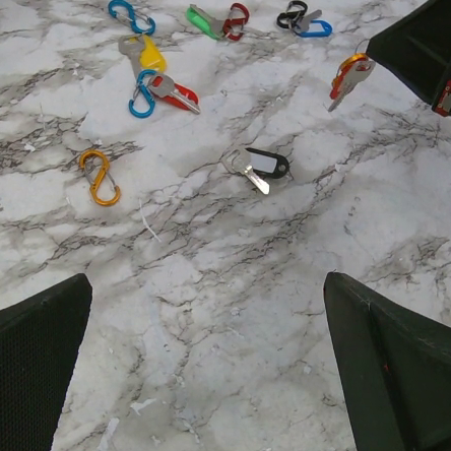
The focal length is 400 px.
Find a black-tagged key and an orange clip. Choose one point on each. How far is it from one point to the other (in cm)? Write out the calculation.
Black-tagged key: pixel (271, 166), depth ≈ 35.6 cm
Orange clip: pixel (88, 153), depth ≈ 33.2 cm
Offset across the image ≈ 15.6 cm
Depth offset = 35.6 − 33.2 = 2.4 cm
Total distance = √(offset across the image² + depth offset²) = √(15.6² + 2.4²) = 15.8 cm
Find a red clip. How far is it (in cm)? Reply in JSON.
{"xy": [234, 23], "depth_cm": 41.7}
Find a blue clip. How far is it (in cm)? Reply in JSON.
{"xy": [114, 3], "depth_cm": 39.2}
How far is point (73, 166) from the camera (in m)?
0.33
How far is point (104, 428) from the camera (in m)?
0.27
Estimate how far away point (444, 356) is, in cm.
7.2
